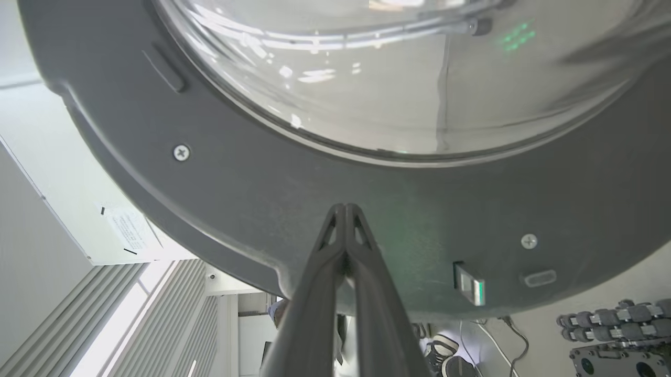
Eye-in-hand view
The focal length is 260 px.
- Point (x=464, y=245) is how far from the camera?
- 13.9 cm
